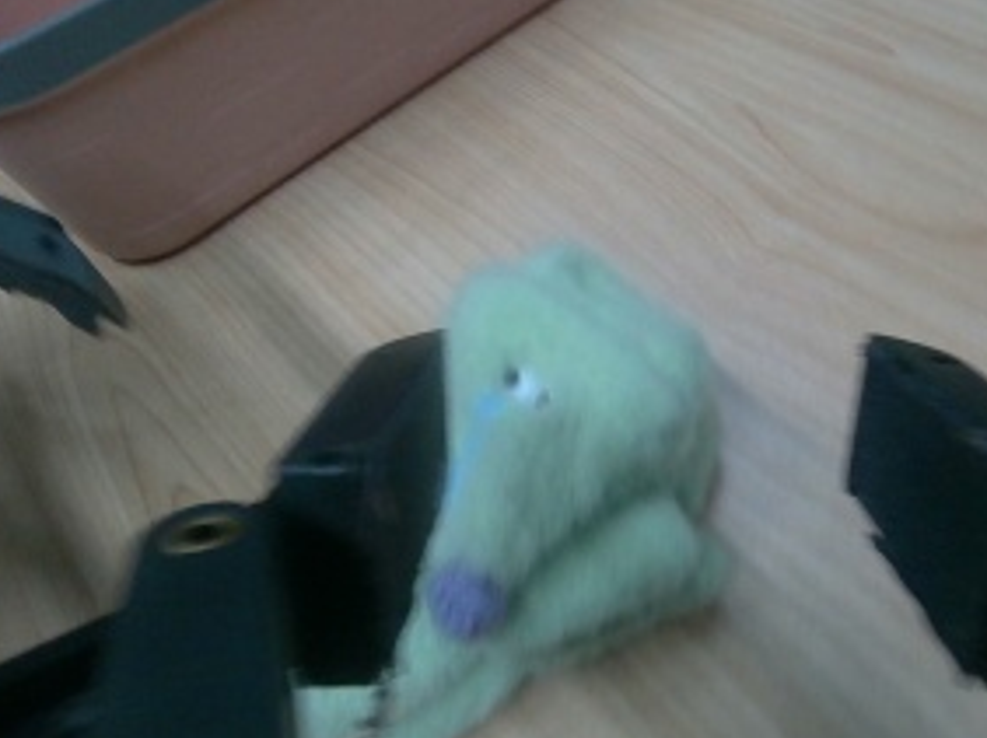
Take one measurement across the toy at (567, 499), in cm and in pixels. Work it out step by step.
Physical span ≈ 10.4 cm
Endpoints: (478, 722), (647, 300)
Span in the image = √((647 − 478)² + (722 − 300)²) = 455 px
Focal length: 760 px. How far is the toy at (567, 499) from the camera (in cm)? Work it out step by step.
Distance = focal length × physical span / span in the image = 760 × 10.4 / 455 = 17.4 cm
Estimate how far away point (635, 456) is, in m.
0.174
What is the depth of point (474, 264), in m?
0.253
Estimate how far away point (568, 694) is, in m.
0.174
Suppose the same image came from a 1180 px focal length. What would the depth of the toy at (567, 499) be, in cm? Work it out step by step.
Distance = focal length × physical span / span in the image = 1180 × 10.4 / 455 = 27.0 cm
